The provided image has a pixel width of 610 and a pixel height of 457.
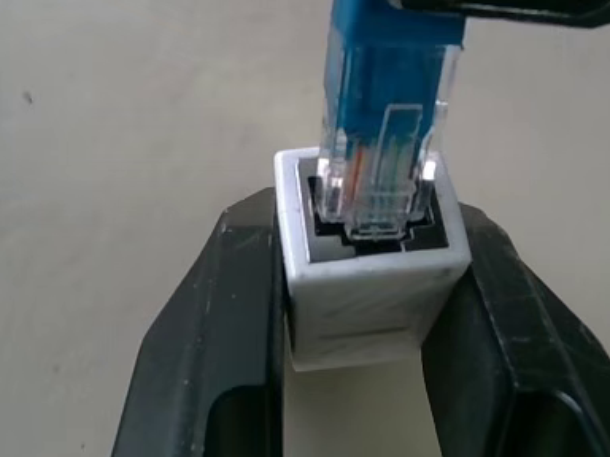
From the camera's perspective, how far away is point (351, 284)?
0.239 ft

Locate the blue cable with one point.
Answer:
(389, 103)

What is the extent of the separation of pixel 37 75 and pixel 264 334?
0.222ft

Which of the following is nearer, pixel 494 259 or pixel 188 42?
pixel 494 259

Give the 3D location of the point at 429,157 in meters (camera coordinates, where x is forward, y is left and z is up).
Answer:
(0.073, -0.015, 0.008)

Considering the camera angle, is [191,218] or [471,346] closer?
[471,346]

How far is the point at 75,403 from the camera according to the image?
0.302 ft

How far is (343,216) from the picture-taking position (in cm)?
7.1

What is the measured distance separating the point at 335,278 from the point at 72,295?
0.046 metres

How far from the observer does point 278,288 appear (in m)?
0.072

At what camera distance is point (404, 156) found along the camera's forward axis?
6.6cm

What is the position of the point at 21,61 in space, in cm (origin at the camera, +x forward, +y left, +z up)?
(10.4, 4.9, 2.9)

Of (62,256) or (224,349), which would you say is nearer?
(224,349)

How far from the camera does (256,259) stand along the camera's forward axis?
0.075 m

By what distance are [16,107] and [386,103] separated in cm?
7.0

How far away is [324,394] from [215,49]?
0.063 meters

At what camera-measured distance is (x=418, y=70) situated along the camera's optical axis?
6.1 centimetres

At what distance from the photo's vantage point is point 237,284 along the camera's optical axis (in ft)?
0.234

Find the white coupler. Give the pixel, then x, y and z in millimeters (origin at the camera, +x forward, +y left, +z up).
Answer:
(366, 272), at (72, -7, -5)
